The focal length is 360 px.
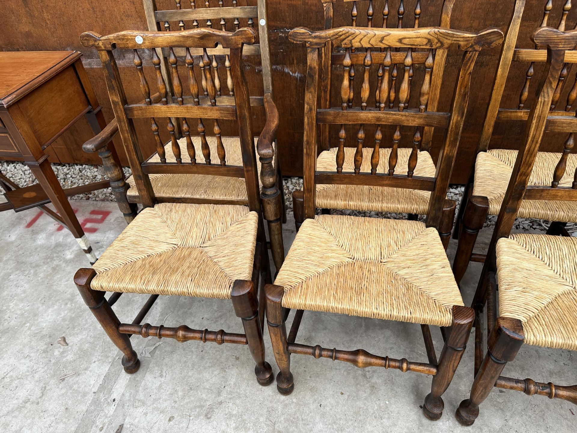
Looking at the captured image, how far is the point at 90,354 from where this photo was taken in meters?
1.62

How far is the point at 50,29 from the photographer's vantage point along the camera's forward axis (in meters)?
2.18

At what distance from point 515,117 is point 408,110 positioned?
2.30 ft

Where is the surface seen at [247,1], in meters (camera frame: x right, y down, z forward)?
(-0.22, -1.14, 1.91)

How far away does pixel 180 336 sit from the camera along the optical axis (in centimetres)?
131

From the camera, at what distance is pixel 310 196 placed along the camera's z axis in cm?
139

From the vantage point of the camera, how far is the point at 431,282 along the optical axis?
1134mm

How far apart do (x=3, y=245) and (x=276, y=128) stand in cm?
202

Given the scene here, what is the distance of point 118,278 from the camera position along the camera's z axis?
1.22 m

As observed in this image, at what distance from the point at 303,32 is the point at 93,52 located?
1753mm

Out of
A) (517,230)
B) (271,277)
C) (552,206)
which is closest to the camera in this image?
(552,206)

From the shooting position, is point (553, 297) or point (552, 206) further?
point (552, 206)

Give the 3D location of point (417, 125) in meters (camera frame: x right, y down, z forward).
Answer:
(0.42, -0.30, 1.18)

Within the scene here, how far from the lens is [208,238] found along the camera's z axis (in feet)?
4.49

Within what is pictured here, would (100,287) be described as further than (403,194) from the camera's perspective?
No

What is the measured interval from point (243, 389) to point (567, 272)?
4.08 ft

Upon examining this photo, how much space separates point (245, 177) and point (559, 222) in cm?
155

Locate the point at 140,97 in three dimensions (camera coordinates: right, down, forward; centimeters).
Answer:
(-97, -78, 236)

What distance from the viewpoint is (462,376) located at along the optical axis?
57.6 inches

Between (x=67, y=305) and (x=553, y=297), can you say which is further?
(x=67, y=305)

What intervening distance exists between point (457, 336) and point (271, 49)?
5.68ft

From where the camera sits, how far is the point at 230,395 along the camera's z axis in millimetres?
1444

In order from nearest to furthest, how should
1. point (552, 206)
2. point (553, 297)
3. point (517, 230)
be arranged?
point (553, 297)
point (552, 206)
point (517, 230)
